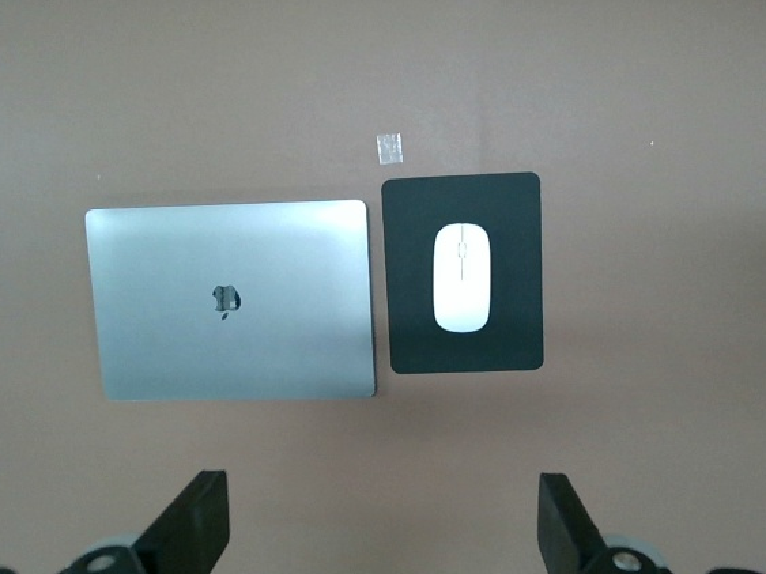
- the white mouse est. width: 0.060m
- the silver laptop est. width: 0.208m
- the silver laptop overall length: 0.305m
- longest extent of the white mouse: 0.115m
